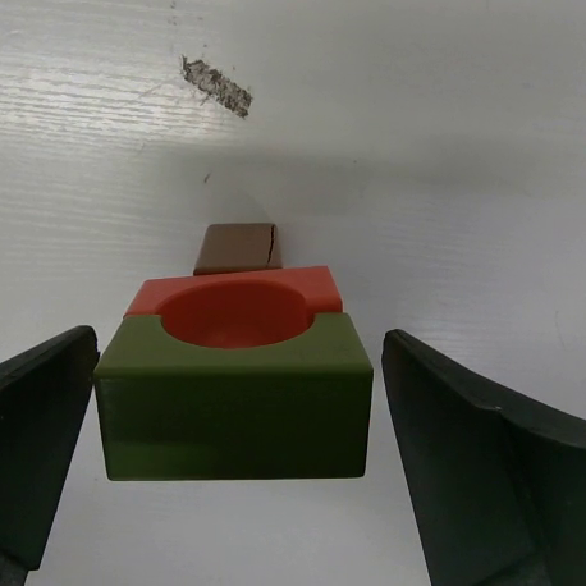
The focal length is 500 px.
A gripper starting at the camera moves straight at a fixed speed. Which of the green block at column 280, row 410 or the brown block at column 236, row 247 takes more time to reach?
the brown block

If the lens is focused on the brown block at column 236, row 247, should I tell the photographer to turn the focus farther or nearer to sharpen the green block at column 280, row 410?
nearer

